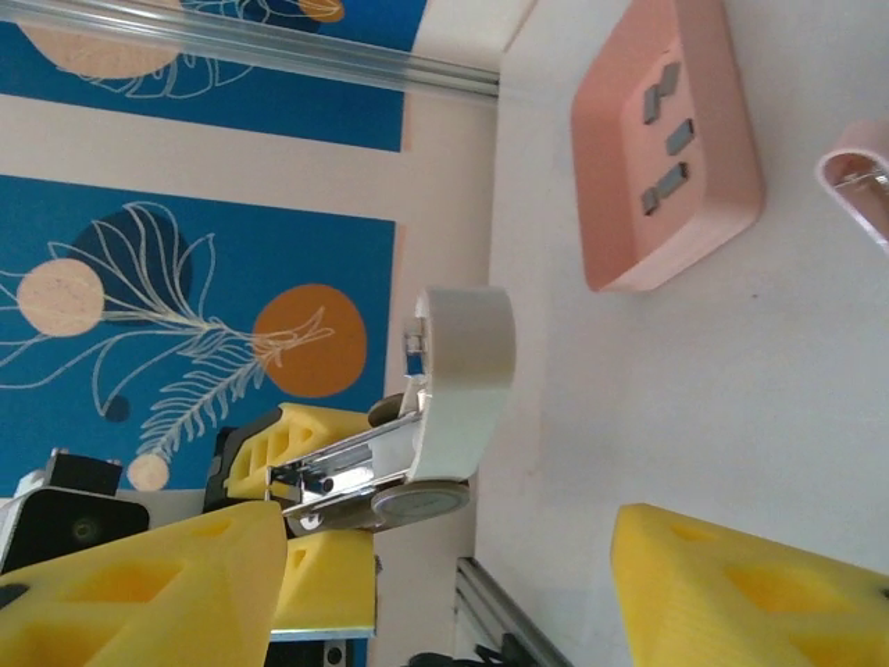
Quick one: lateral offset from the jaws to the salmon-pink tray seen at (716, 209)?
Answer:
right by 14.0 centimetres
gripper pushed 9.2 centimetres where it points... still short of the salmon-pink tray? Return a boolean.
Answer:
true
